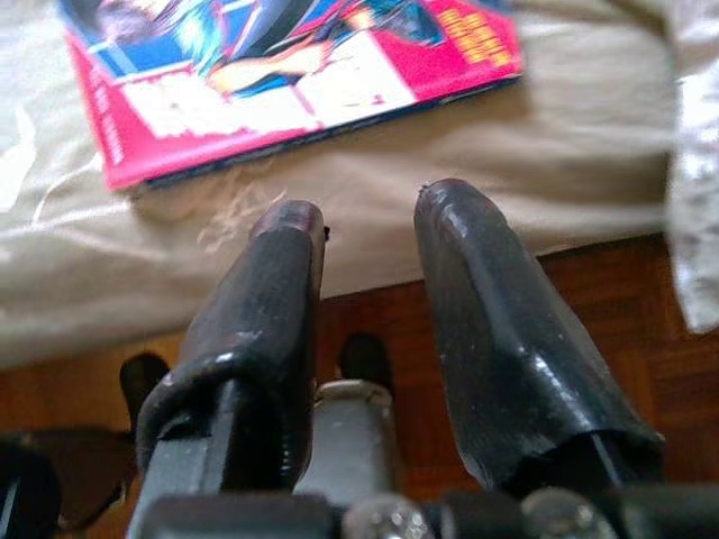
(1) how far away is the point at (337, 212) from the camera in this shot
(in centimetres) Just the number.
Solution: 23.4
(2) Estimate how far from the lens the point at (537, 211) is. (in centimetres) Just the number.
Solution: 22.8
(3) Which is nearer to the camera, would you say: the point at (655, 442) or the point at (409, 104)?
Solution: point at (655, 442)
